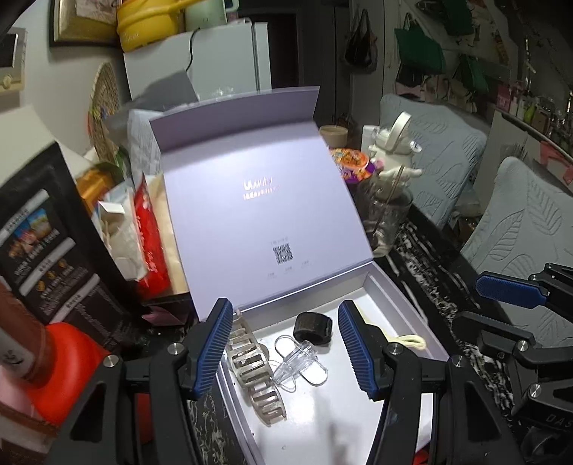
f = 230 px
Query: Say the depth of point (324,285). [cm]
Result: About 26.8 centimeters.
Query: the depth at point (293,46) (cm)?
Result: That's 267.4 centimeters.
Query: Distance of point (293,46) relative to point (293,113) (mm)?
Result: About 3560 millimeters apart.
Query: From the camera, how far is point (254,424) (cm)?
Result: That's 18.3 centimeters.
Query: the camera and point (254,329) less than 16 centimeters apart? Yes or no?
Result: No
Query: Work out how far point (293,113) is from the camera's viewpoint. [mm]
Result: I'd estimate 299 millimeters.
